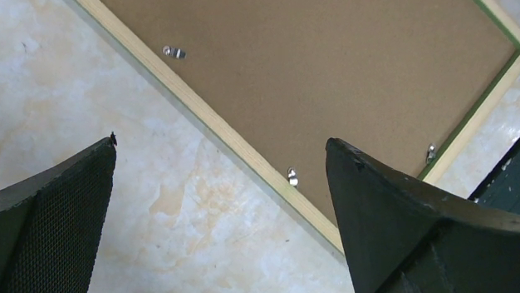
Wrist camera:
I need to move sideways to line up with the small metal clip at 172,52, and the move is 4.8cm to the left.
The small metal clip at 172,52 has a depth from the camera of 35.5cm.
